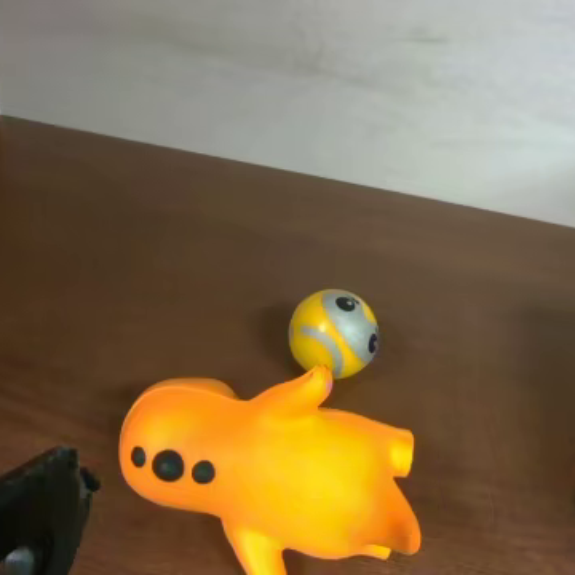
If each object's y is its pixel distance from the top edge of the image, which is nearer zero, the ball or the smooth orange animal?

the ball

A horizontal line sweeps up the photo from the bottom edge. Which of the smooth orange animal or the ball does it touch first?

the smooth orange animal

